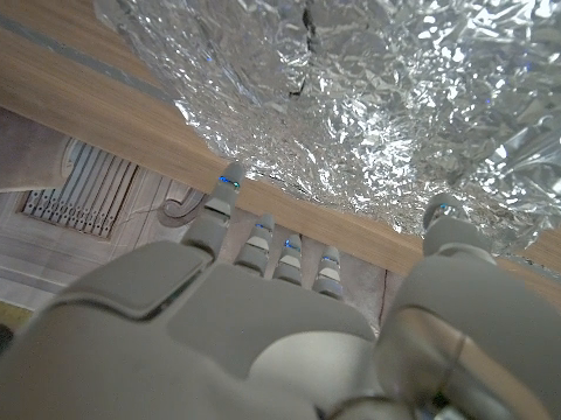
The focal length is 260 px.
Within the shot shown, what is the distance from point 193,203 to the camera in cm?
48.2

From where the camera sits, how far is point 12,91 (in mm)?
358

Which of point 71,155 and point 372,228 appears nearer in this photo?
point 372,228

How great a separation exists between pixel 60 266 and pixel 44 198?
0.104 m

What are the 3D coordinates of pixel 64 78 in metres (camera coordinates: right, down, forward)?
(-0.195, -0.111, 0.263)

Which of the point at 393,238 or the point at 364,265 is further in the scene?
the point at 364,265

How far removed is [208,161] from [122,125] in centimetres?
10.1

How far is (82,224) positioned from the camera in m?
0.453

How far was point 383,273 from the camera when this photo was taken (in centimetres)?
49.3

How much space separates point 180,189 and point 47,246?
0.685 feet

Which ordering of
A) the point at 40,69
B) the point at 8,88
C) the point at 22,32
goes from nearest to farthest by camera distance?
the point at 22,32 < the point at 40,69 < the point at 8,88

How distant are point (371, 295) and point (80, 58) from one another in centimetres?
48.8

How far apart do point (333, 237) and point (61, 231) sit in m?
0.434

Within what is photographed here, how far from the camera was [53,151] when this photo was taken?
0.462 metres

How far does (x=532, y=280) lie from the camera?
0.885ft

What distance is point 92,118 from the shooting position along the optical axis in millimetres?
331

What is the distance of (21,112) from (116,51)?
365 mm

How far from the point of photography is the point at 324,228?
0.392 metres

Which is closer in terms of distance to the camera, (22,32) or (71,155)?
(22,32)

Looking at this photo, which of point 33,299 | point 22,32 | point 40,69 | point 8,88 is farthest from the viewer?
point 33,299

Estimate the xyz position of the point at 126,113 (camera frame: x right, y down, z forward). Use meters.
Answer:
(-0.152, -0.089, 0.281)

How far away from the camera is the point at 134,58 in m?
0.188

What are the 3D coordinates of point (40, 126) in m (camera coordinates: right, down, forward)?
(-0.380, -0.122, 0.460)
